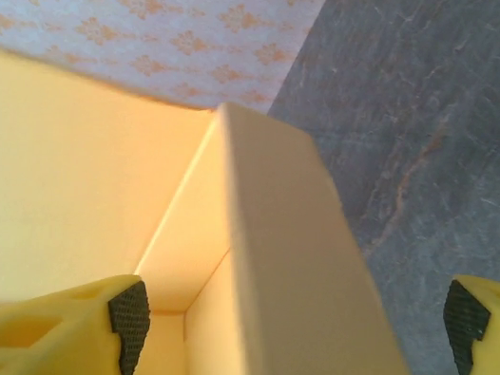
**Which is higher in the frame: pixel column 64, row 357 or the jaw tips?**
the jaw tips

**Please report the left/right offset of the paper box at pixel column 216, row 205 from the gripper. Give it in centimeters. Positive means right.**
-3.5

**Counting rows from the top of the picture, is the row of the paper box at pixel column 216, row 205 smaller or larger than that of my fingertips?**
smaller

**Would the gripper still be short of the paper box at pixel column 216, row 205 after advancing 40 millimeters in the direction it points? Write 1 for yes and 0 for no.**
1

